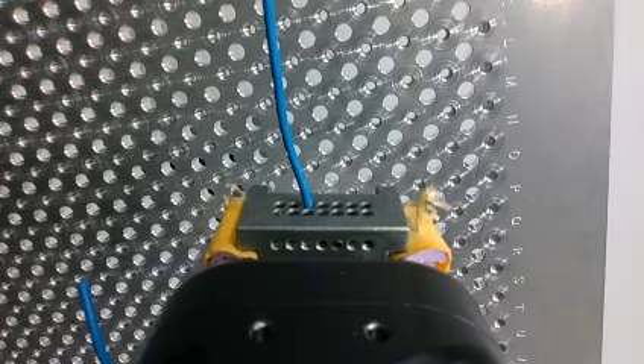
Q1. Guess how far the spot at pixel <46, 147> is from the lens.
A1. 11.4 in.

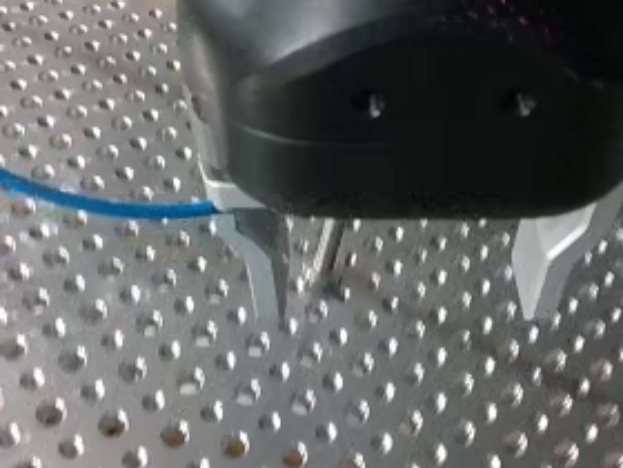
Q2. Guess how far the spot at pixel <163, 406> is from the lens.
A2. 9.1 in.

